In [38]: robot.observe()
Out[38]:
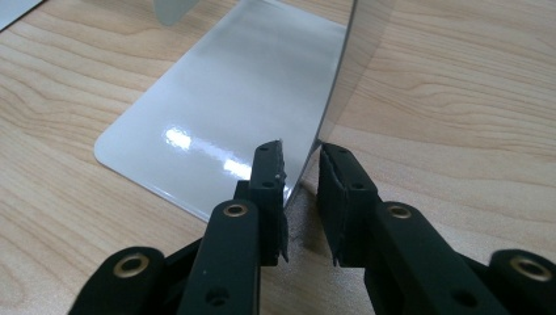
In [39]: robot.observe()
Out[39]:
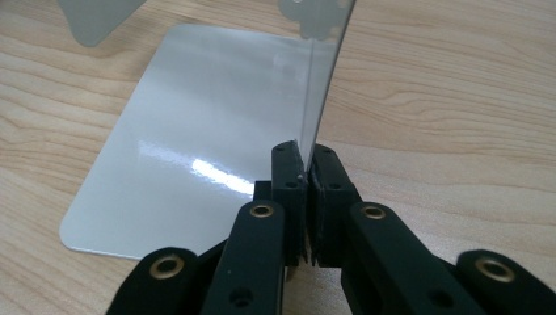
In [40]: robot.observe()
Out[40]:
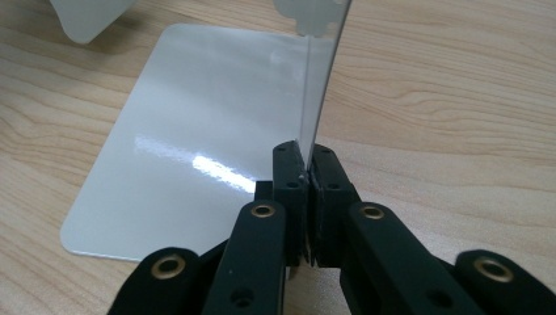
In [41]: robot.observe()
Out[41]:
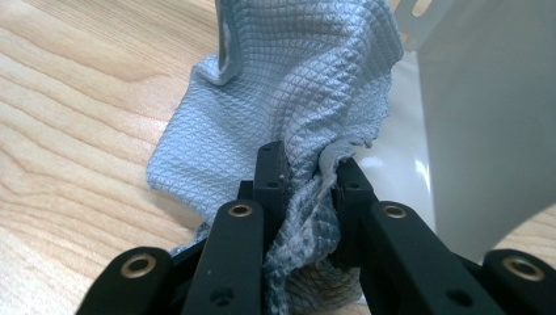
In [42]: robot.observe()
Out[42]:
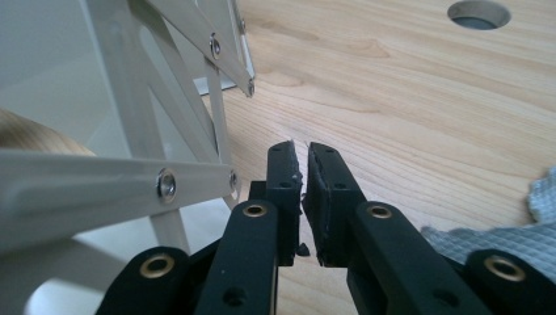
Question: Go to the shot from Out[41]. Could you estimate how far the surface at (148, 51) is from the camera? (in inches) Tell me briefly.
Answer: Close to 6 in.

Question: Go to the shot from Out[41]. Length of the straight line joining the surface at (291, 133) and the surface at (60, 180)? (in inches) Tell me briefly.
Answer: Best guess: 4 in.

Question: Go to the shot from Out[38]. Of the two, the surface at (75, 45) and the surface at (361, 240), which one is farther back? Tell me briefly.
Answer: the surface at (75, 45)

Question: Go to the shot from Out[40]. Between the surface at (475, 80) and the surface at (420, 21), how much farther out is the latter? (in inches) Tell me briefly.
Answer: Roughly 1 in.

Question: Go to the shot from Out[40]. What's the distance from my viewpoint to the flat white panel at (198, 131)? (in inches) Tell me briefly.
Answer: 5 in.

